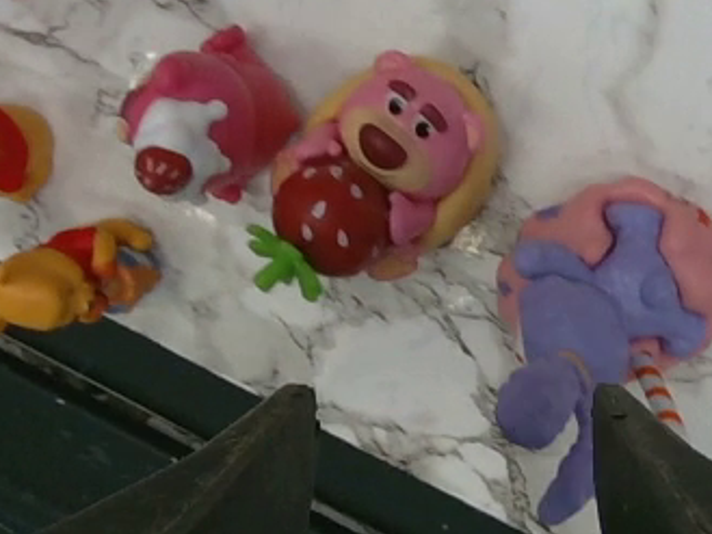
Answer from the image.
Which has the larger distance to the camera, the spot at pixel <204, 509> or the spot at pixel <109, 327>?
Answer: Looks like the spot at pixel <109, 327>.
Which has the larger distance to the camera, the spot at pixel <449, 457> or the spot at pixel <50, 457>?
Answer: Looks like the spot at pixel <50, 457>.
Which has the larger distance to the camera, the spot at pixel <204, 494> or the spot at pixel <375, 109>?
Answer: Looks like the spot at pixel <375, 109>.
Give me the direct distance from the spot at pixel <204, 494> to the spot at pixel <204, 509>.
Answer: I get 0.4cm.
